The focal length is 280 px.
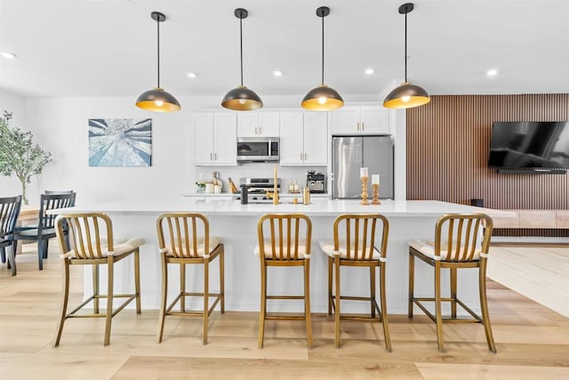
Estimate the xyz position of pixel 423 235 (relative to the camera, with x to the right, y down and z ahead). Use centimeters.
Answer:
(118, 38, 238)

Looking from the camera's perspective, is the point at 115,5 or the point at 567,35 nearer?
the point at 115,5

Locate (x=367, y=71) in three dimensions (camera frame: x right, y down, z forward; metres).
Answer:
(1.16, -1.65, 3.91)

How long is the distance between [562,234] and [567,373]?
14.9 ft

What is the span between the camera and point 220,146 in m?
4.75

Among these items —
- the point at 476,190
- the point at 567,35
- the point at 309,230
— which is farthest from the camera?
the point at 476,190

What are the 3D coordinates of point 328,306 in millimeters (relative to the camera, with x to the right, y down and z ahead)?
(370, 979, 2359)

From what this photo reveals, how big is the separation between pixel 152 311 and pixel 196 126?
318 centimetres

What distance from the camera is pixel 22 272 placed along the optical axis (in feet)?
11.1

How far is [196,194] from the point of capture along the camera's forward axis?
15.4ft

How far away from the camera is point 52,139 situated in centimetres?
518

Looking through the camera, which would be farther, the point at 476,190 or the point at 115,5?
the point at 476,190

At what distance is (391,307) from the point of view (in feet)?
7.85

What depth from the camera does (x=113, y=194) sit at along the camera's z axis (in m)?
5.19

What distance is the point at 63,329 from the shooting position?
7.02 feet

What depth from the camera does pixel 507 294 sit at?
2801 mm

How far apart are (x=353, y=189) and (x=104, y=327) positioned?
356 centimetres

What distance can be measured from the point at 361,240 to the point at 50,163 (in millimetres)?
5785

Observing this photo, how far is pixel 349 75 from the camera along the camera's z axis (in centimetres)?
404

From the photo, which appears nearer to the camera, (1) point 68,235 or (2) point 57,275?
(2) point 57,275

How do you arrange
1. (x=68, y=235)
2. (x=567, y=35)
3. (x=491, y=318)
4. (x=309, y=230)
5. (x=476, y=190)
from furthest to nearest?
1. (x=476, y=190)
2. (x=68, y=235)
3. (x=567, y=35)
4. (x=491, y=318)
5. (x=309, y=230)

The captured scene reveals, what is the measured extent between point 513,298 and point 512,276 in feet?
2.54

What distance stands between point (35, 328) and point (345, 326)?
2383 millimetres
